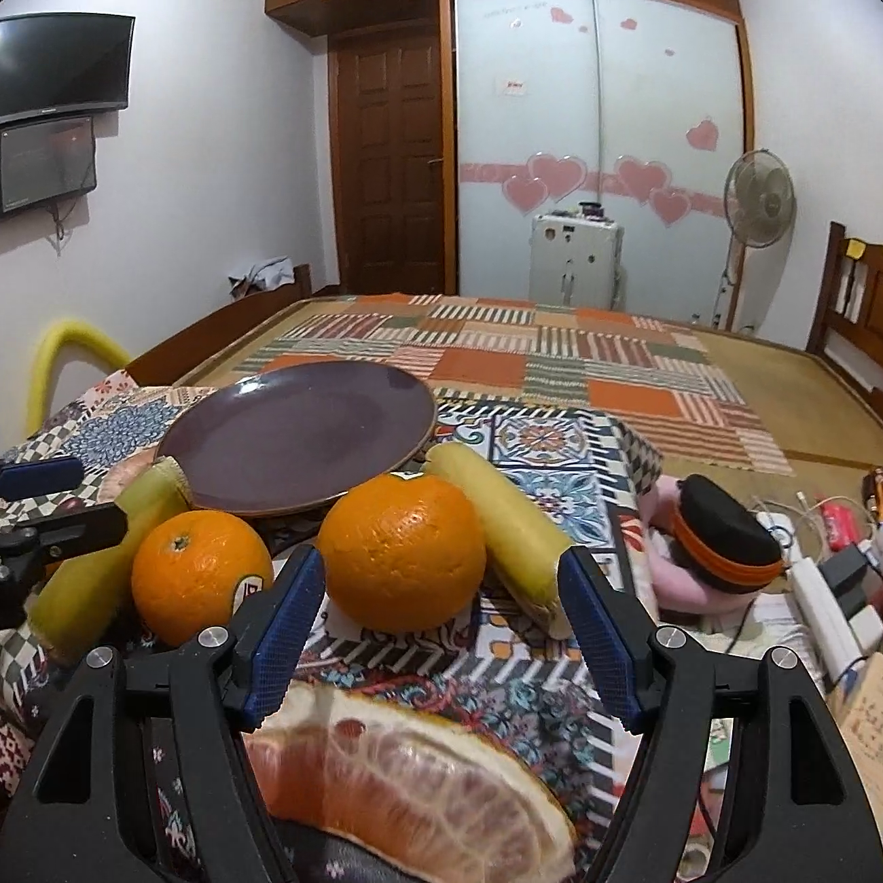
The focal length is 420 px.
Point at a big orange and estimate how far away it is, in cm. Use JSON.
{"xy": [400, 544], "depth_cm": 13.7}
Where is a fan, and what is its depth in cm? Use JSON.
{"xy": [750, 179], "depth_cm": 99.6}
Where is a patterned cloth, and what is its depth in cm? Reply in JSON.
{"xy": [638, 369], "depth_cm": 84.0}
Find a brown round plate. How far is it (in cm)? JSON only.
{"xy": [279, 443], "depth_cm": 27.2}
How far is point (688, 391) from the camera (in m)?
0.757
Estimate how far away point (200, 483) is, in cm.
22.6
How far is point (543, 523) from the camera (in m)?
0.171
